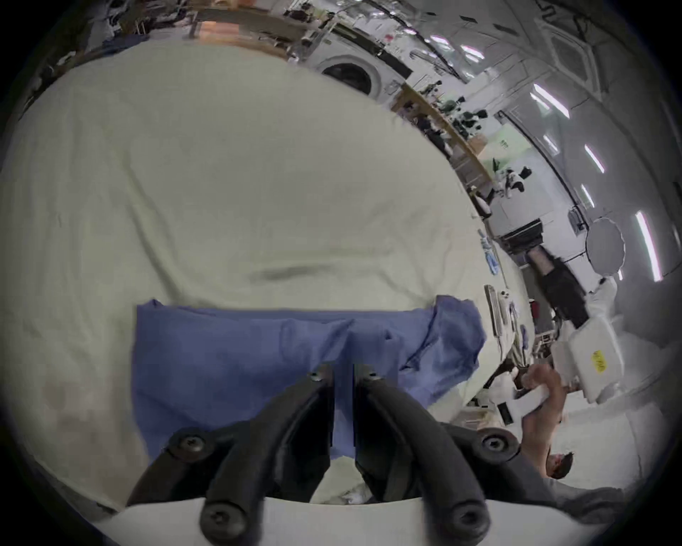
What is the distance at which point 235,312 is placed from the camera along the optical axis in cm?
14.0

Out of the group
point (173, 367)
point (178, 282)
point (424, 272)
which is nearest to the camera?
point (173, 367)

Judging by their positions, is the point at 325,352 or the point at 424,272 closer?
the point at 325,352

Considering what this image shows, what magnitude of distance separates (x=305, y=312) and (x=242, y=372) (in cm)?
7.7

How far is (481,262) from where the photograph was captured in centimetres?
57.4

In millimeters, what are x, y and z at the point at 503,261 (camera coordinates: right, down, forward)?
(1496, -115, 1474)

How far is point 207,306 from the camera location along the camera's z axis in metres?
0.130

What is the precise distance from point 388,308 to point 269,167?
225mm

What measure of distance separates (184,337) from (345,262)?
17.2 cm

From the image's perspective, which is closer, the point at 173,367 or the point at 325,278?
the point at 173,367

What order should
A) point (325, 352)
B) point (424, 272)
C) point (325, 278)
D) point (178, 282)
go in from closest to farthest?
point (178, 282) → point (325, 352) → point (325, 278) → point (424, 272)

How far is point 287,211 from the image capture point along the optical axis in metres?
0.208

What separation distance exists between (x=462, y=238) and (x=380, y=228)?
14.64 inches

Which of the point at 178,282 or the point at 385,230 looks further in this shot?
the point at 385,230

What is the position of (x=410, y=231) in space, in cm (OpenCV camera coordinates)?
(12.1, -7.4, 34.0)

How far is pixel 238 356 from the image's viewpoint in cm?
12.4

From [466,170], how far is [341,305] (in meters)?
5.336

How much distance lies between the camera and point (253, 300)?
0.504 ft

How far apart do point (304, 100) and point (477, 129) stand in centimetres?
448.0

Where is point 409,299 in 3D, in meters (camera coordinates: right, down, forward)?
(0.095, 0.036, 0.269)

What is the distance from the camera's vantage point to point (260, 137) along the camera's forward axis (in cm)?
22.5

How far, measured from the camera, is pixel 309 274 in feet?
0.635

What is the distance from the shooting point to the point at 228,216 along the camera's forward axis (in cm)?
16.6
